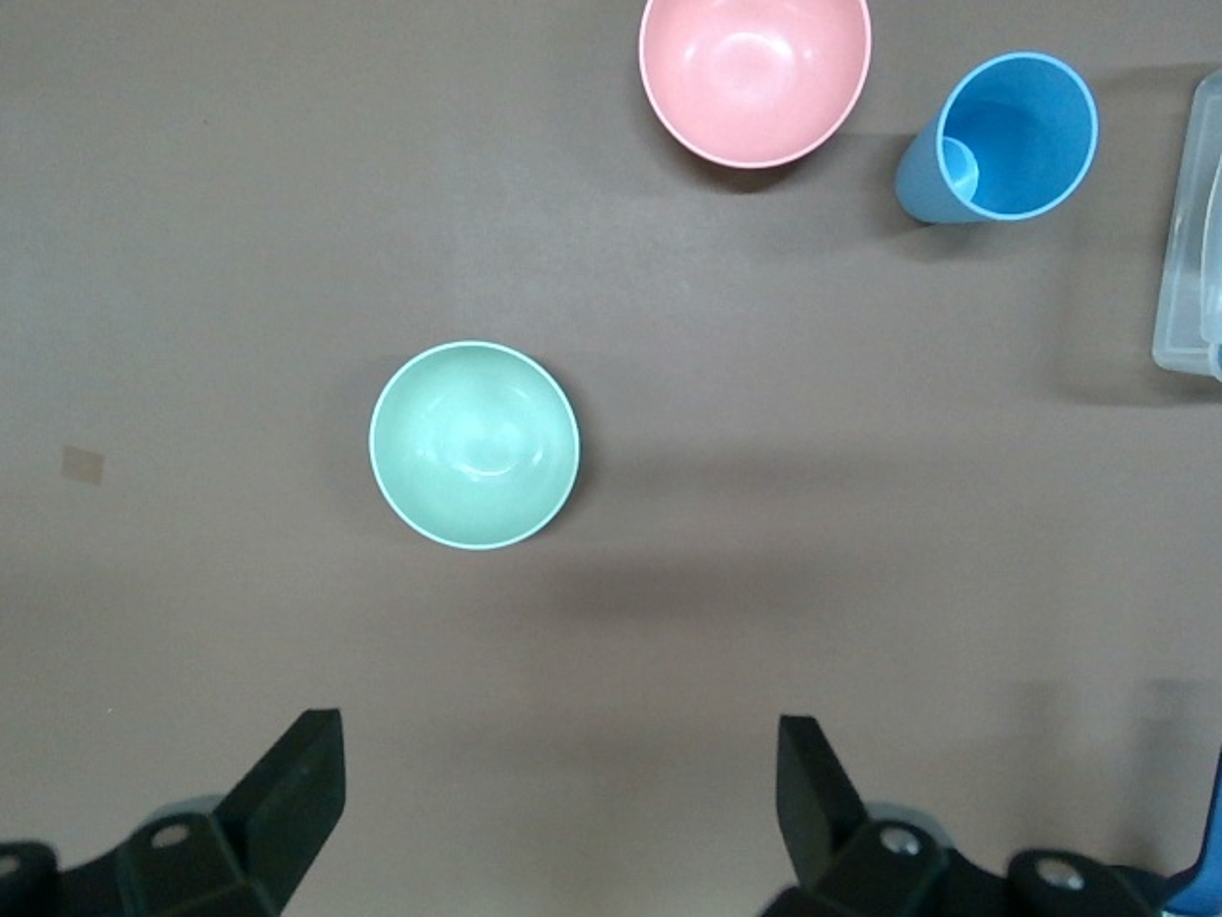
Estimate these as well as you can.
If the robot was trying to centre the blue cup, did its aim overshoot to the left?
[A] no [B] yes
-> [B]
Would a gripper entering from the left border of the photo reach the blue cup sooner than one entering from the right border?
[A] yes [B] no
-> [B]
